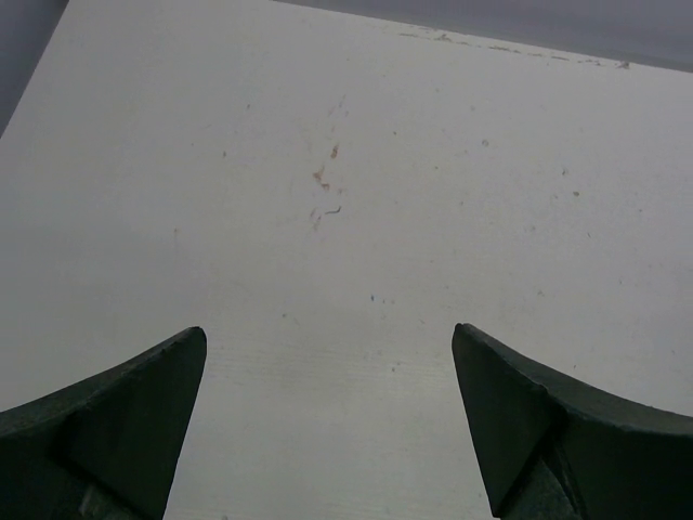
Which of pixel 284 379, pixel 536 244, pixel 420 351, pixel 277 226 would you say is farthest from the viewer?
pixel 536 244

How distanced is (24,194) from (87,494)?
0.390 m

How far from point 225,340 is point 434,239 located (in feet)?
0.680

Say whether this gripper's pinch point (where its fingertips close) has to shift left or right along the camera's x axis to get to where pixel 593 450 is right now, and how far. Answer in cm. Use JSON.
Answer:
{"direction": "right", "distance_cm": 4.6}

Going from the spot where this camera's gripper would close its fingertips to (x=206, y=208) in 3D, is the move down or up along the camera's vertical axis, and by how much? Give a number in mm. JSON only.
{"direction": "up", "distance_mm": 75}

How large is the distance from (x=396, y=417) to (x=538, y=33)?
499 millimetres

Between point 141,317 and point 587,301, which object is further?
point 587,301

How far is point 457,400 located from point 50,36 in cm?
55.1

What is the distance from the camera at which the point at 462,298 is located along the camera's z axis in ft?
1.248

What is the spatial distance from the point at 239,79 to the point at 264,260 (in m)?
0.209

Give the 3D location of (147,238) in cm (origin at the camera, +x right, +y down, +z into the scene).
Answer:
(-18.0, -2.2, 36.7)

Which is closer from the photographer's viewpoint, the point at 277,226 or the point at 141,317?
the point at 141,317

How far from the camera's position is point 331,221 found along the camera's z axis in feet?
1.291

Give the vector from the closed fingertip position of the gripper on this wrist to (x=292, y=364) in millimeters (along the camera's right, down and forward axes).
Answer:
(-41, 57, 193)

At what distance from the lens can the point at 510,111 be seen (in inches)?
18.55

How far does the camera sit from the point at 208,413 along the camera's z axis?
321mm

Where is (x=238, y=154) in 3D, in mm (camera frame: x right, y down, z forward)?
(-112, -106, 409)

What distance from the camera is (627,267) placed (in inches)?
16.26

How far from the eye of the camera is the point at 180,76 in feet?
1.432

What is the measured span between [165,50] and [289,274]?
0.290 m

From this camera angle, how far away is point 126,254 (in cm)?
36.0

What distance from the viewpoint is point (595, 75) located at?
1.671ft

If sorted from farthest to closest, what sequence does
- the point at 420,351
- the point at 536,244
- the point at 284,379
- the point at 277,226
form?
1. the point at 536,244
2. the point at 277,226
3. the point at 420,351
4. the point at 284,379

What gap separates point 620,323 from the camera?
1.278 feet

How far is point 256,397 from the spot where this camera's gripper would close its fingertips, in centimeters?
21.0

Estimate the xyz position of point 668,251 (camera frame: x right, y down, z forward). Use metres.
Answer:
(0.321, -0.012, 0.425)

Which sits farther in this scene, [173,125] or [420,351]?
[173,125]
